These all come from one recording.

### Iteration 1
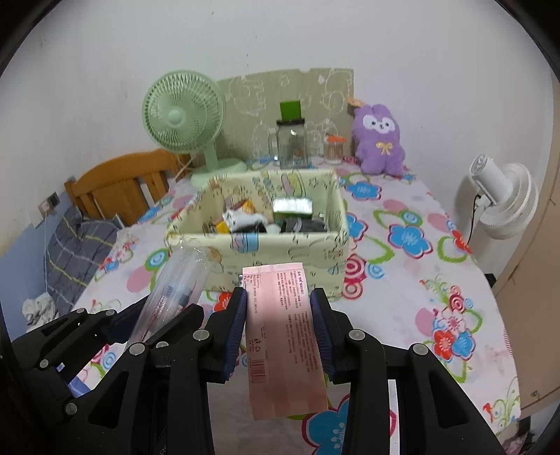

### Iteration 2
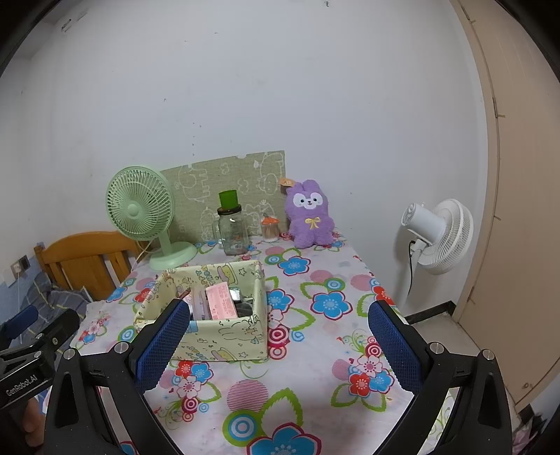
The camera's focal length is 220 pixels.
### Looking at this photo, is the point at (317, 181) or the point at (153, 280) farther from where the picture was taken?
Probably the point at (317, 181).

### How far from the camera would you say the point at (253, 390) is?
Its depth is about 24.5 centimeters.

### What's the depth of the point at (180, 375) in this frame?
Somewhere near 26.4 centimeters.

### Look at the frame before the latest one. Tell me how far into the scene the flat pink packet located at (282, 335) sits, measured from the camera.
About 10.6 centimeters from the camera.

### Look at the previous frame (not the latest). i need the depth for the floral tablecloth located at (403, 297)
I'd estimate 22.5 centimeters.

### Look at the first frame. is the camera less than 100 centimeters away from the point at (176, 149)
yes

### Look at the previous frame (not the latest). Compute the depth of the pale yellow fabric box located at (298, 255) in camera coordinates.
I'd say 19.8 centimeters.

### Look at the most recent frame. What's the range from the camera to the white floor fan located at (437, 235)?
About 59.2 centimeters.

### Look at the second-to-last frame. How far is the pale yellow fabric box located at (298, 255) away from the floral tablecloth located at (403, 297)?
Just about 14.8 centimeters.

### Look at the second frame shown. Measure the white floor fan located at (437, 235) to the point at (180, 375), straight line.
I get 80.6 centimeters.

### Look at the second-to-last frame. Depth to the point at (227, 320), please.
Estimated at 8.7 centimeters.

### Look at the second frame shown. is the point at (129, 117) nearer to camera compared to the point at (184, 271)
no

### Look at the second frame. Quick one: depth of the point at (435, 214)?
Looks like 64.1 centimeters.

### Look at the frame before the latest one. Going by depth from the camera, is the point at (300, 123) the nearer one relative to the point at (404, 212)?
no

